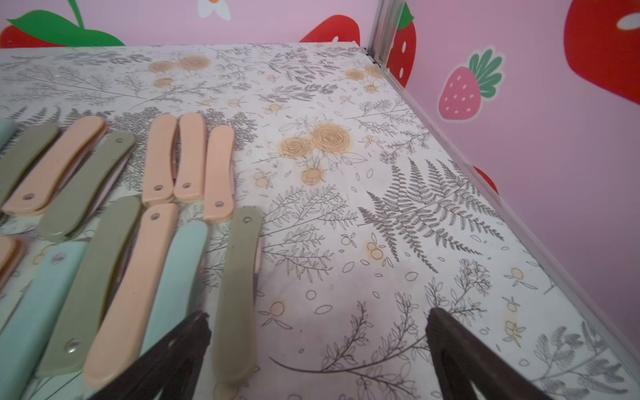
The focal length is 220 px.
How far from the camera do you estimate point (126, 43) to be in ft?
1.182

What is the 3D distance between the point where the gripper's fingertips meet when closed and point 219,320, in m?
0.083

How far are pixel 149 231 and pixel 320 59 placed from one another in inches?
14.52

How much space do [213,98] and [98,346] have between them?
11.15 inches

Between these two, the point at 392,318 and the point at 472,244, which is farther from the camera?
the point at 472,244

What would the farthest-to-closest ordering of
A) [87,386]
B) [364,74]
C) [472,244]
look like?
[364,74] > [472,244] > [87,386]

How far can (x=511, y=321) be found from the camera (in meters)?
0.159

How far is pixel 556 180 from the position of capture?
0.732ft

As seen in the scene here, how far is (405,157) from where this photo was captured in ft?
0.866

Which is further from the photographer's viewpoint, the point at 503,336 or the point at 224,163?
the point at 224,163

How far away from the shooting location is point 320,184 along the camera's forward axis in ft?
0.755

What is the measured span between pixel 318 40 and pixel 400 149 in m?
0.293

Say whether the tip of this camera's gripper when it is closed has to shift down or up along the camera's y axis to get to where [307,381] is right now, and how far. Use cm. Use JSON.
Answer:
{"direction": "down", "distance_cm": 5.1}

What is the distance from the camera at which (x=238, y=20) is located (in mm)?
375

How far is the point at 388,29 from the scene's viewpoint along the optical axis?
1.365 feet

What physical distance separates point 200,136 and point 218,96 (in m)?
0.114

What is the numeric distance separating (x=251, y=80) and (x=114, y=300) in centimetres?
31.4

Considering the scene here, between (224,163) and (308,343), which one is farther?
(224,163)

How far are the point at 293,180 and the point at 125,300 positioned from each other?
155mm

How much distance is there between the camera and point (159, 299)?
5.92 inches

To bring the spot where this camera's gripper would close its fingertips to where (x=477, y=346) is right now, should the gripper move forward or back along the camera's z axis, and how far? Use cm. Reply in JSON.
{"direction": "back", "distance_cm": 2.3}

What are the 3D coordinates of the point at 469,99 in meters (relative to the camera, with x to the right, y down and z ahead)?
(0.212, -0.129, 0.308)

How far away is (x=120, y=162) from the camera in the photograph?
215 mm

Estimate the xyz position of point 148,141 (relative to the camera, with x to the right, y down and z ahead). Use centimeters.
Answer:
(-17.4, -5.6, 23.2)

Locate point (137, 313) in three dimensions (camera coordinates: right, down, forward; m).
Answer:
(-0.115, 0.068, 0.143)

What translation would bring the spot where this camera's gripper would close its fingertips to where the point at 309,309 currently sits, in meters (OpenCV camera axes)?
(-0.005, 0.022, 0.062)

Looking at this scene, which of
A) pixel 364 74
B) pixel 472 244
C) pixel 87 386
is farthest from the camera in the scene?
pixel 364 74
